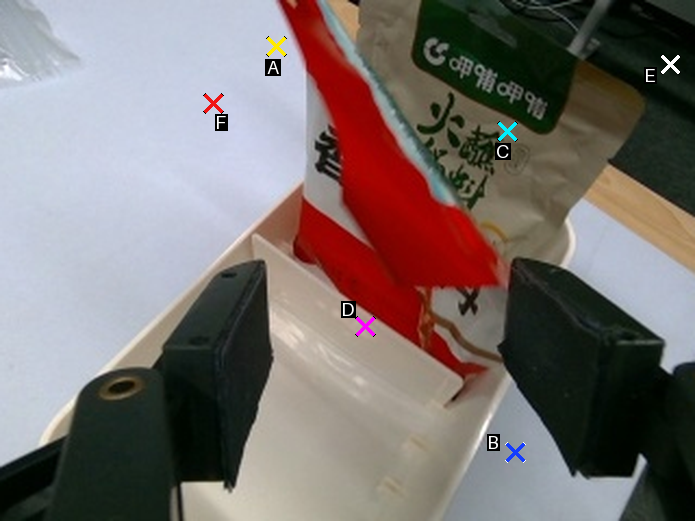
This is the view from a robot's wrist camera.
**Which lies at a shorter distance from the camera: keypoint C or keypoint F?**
Keypoint C.

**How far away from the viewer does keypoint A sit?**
41.4 cm.

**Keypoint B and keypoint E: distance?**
193.6 cm.

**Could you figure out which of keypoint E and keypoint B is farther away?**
Keypoint E.

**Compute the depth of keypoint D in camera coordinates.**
23.8 cm.

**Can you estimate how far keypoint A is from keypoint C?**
27.5 cm.

